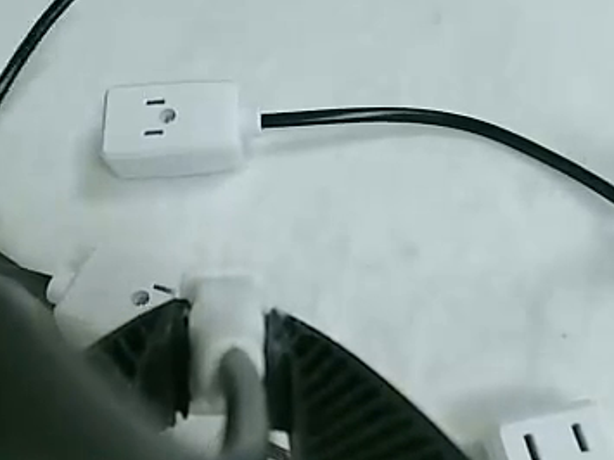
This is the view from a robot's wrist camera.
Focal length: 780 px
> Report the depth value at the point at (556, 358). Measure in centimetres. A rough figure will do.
Maybe 23 centimetres.
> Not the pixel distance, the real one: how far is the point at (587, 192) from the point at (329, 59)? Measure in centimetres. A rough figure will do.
My estimate is 11 centimetres.
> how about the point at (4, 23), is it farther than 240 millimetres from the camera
yep
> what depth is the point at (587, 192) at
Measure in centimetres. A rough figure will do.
Its depth is about 26 centimetres.
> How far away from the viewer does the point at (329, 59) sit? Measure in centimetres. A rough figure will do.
About 30 centimetres.
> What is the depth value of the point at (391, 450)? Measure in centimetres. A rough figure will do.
The camera is 10 centimetres from the point at (391, 450).
